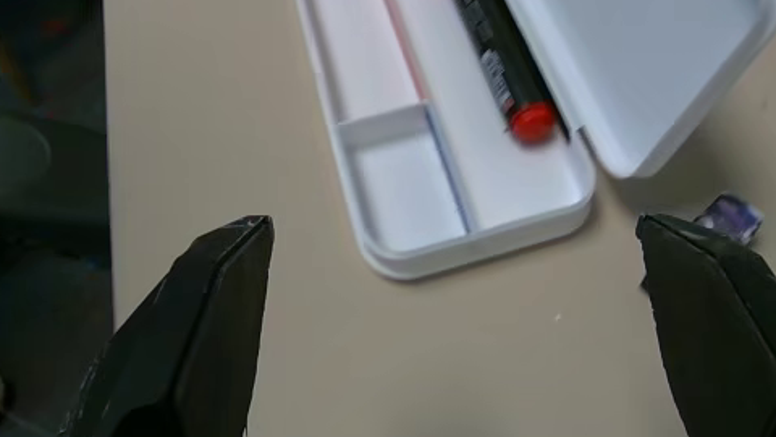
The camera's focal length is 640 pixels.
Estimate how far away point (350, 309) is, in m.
0.234
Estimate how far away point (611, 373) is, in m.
0.214
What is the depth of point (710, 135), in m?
0.256
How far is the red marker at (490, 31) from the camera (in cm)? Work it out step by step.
Actual size ≈ 1.8 cm
Edge pixels: (472, 40), (513, 22)
Size in pixels = sqrt((513 - 472)^2 + (40 - 22)^2) = 45 px
Distance = focal length * actual size / size in pixels = 640 * 1.8 / 45 = 25.6 cm
